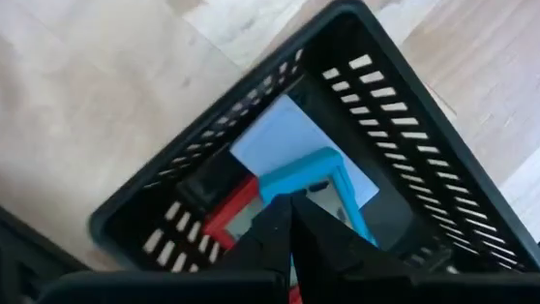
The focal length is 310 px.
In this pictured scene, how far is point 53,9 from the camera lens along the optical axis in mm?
129

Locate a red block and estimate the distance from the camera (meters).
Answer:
[235,218], 0.139 meters

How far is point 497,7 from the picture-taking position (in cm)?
15.0

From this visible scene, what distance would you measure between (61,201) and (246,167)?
91 mm

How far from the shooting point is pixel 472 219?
12.6 cm

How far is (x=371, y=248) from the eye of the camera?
69 mm

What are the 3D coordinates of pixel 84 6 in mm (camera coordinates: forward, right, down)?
(130, -80, -63)

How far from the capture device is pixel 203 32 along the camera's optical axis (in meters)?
0.138

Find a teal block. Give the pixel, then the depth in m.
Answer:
(309,173), 0.122 m

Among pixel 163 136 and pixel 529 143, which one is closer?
pixel 163 136

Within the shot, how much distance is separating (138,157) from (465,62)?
0.163 metres

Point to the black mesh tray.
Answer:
[410,98]

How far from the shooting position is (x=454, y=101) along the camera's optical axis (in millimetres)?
158

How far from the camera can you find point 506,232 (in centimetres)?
11.4

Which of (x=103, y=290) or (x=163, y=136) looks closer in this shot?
(x=103, y=290)

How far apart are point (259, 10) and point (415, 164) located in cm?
9.4

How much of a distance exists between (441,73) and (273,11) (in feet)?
0.284

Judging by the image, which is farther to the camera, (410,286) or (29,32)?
(29,32)

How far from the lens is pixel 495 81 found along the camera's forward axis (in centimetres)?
15.8

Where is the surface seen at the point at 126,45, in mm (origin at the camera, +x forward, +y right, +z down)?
(135, -64, -47)
